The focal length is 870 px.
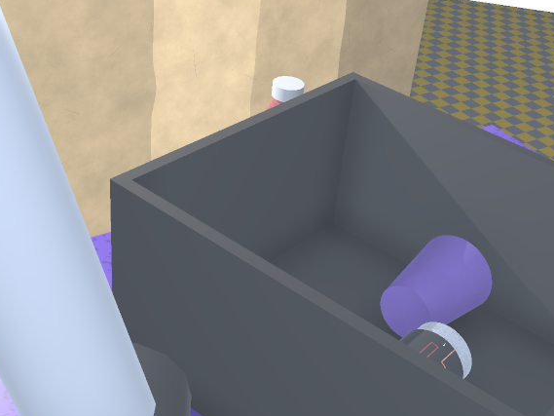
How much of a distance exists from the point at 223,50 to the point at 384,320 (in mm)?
428

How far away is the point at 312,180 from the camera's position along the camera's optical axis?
0.854 meters

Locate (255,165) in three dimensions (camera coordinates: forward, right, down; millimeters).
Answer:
(766, -19, -37)

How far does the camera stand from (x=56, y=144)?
1.001 metres

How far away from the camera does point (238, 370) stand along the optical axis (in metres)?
0.632

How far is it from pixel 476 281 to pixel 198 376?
266 mm

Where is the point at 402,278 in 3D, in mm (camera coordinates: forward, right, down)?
(756, 109, 61)

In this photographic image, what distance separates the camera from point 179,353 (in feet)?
2.215

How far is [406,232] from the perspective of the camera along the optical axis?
862 mm

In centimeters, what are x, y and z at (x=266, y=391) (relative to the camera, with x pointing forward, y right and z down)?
(61.9, -0.8, 13.0)

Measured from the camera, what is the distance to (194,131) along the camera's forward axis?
110.4 centimetres

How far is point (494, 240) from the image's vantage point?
795 millimetres

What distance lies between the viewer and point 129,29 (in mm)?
979

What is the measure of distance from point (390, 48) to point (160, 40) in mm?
368

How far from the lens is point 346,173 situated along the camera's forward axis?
887 mm
